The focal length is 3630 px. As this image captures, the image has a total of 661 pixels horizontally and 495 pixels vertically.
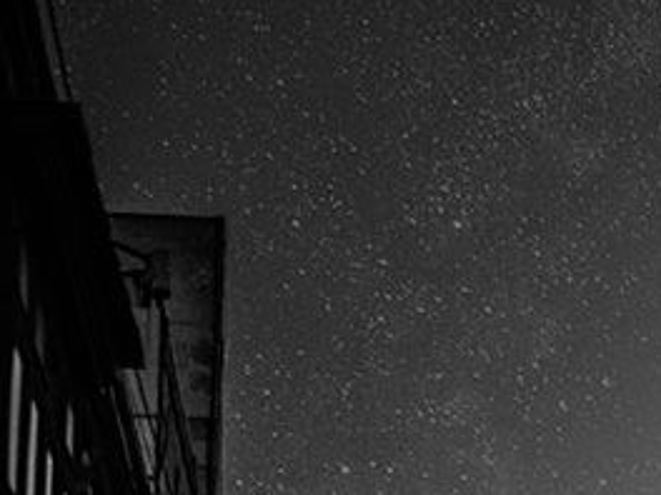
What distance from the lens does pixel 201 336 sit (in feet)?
165

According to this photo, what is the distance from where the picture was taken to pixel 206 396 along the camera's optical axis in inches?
1965

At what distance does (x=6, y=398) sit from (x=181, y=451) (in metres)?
18.4

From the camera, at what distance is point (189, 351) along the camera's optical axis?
165ft

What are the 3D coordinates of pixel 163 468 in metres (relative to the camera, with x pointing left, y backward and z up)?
(1.77, -38.65, -2.36)

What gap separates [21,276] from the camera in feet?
80.6

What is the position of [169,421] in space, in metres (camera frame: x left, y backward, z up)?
(1.79, -40.25, -1.93)

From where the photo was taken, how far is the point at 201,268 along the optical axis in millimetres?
50517

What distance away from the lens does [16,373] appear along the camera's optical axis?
23.9m

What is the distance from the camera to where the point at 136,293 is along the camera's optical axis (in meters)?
42.3

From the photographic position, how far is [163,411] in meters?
39.5

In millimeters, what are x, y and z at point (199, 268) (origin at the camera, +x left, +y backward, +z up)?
(1827, -50518, -296)

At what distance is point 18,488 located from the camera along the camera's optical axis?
24.3m
